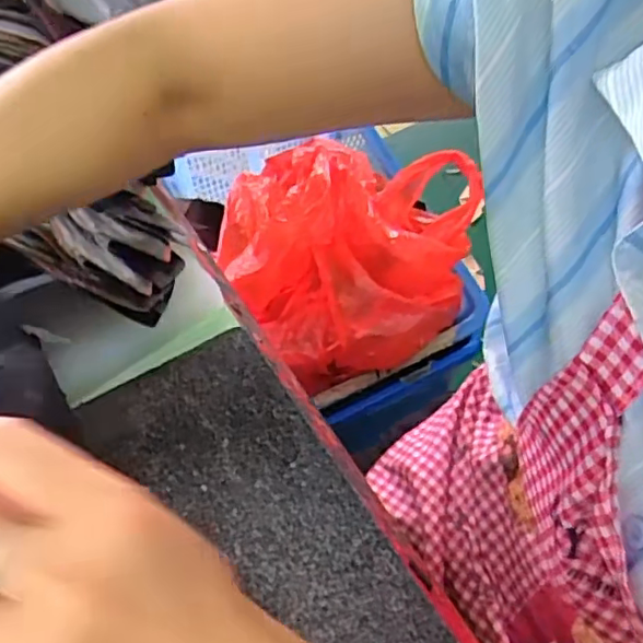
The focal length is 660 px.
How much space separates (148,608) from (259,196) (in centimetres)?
53.1

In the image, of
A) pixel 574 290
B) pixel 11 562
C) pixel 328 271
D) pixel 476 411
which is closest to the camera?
pixel 11 562

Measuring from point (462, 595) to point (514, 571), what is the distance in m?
0.04

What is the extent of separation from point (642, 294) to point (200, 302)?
0.36 meters

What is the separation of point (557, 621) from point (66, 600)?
33.5 centimetres

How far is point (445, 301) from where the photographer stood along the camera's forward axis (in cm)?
72.9

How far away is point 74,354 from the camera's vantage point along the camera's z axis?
480mm

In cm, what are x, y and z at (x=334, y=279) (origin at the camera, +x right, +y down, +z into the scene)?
(1.3, -4.2, 66.5)

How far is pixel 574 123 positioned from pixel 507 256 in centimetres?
6.8

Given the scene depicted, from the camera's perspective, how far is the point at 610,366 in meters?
0.27

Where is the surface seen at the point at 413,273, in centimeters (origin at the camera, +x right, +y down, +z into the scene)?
(9.9, -5.1, 71.1)

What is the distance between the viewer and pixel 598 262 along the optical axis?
0.27 m

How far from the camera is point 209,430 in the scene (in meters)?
0.43

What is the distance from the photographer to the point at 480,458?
18.38 inches

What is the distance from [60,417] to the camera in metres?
0.42

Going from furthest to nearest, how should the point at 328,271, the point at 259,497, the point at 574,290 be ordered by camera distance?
the point at 328,271
the point at 259,497
the point at 574,290

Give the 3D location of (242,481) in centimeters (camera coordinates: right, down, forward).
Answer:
(-4.9, 9.8, 40.5)

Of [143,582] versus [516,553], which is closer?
[143,582]

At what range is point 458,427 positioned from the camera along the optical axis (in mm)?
512

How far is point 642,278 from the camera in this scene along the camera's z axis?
0.21 metres

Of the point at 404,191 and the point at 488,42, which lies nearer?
the point at 488,42

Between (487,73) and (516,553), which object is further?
(516,553)

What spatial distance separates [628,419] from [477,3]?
168 millimetres
